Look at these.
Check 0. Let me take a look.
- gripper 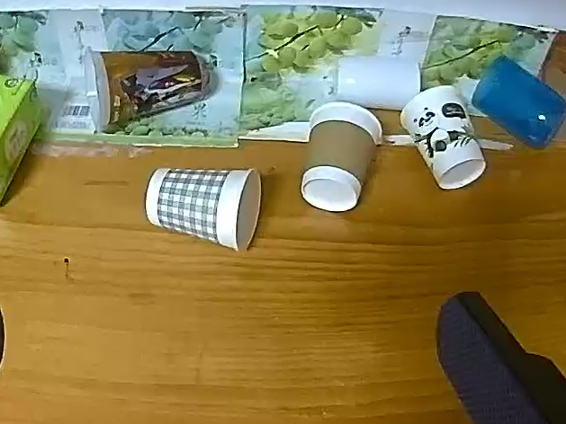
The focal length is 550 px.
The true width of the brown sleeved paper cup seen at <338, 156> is 62 millimeters.
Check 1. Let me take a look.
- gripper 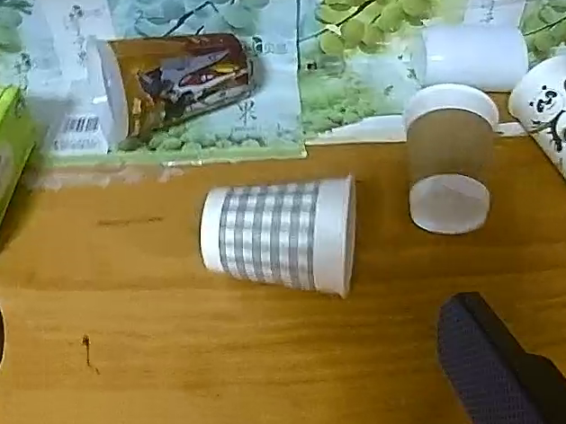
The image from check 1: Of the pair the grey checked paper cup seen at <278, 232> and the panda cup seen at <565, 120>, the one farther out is the panda cup.
